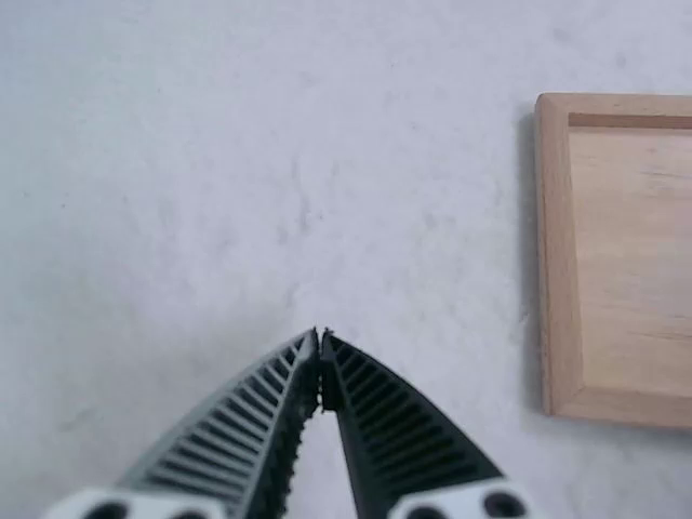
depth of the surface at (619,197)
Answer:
around 18.5 centimetres
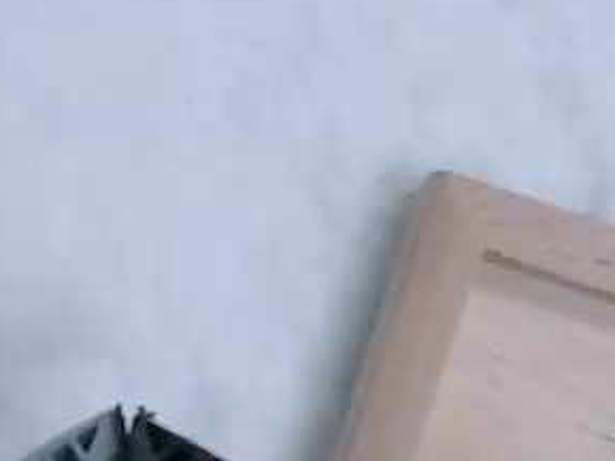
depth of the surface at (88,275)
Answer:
around 13.5 centimetres
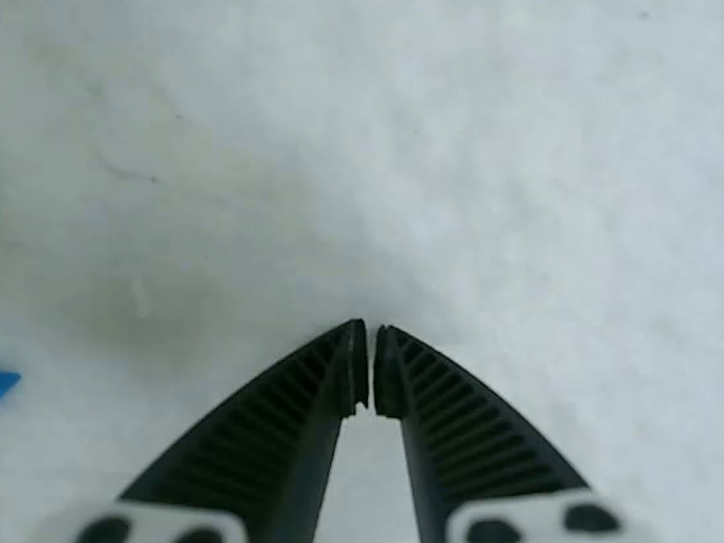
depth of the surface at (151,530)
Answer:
around 7.2 centimetres
